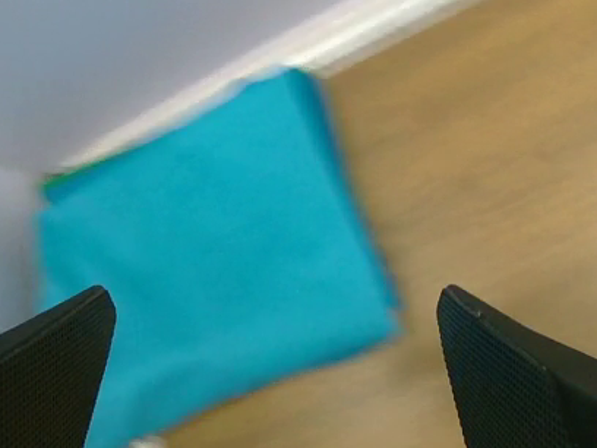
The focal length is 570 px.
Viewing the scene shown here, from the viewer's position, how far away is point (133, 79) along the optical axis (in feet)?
1.56

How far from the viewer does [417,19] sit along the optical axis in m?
0.46

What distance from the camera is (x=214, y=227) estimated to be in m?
0.39

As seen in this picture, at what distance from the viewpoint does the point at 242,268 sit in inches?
14.68

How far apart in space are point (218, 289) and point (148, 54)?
0.21 m

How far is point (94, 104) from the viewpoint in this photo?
48.5 centimetres

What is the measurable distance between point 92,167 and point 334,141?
20.7cm

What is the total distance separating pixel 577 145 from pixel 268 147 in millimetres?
218

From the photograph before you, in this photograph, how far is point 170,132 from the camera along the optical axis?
416mm

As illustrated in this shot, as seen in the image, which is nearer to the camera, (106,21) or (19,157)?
(106,21)

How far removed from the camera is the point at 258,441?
42.6 centimetres

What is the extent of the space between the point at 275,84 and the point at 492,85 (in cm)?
16.4

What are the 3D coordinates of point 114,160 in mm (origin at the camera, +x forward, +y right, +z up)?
(432, -139, 48)

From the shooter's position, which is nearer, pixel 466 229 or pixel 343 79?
pixel 466 229

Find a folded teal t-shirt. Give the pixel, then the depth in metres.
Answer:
(212,249), 0.382 metres

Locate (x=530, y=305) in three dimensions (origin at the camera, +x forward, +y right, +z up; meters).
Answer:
(0.392, 0.159, -0.056)

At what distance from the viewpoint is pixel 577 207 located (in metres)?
0.40

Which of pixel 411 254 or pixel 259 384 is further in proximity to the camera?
pixel 411 254
